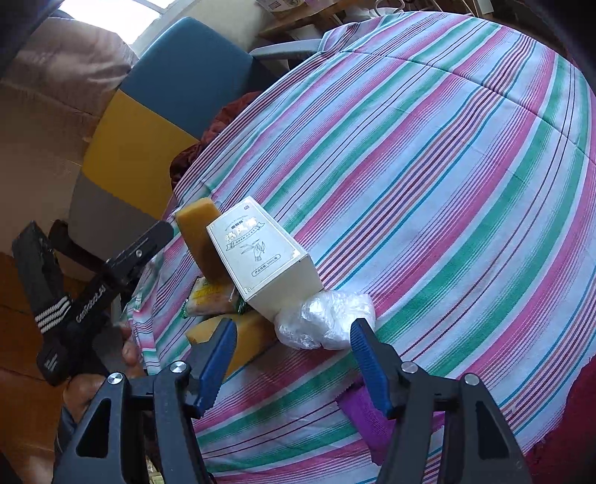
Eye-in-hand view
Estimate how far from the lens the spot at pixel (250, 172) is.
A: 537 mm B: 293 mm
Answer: B
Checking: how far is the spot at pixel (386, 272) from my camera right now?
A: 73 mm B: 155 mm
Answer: B
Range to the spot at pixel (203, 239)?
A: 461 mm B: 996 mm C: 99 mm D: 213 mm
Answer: D
